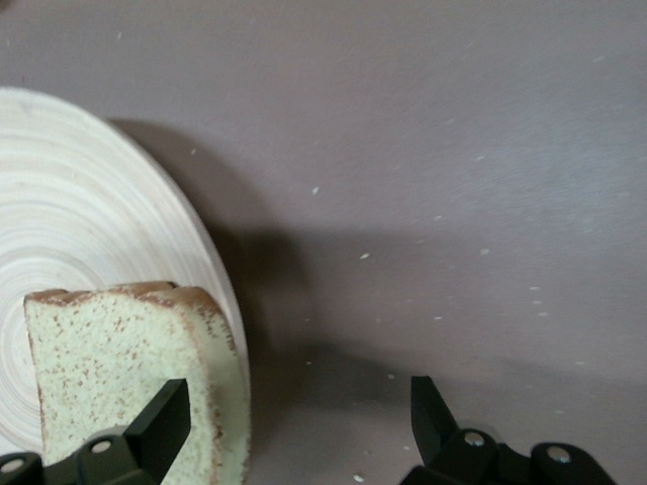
the spot at column 285, row 295 / the spot at column 174, row 209 distance (inches):
3
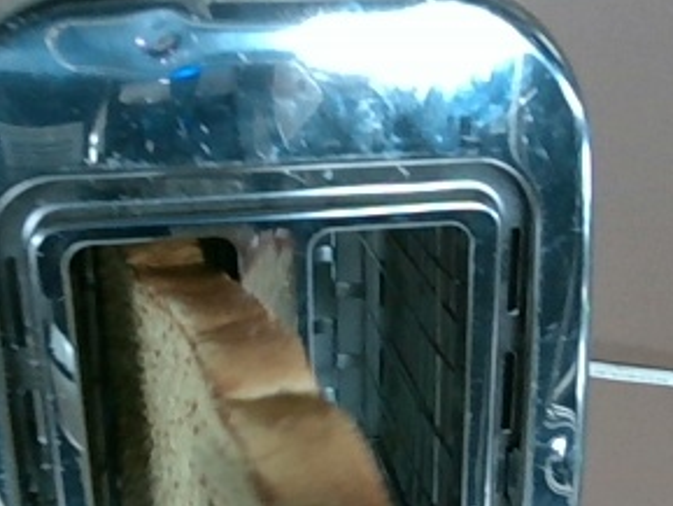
the spot at column 243, row 80 / the spot at column 455, row 15 distance (inches):
2
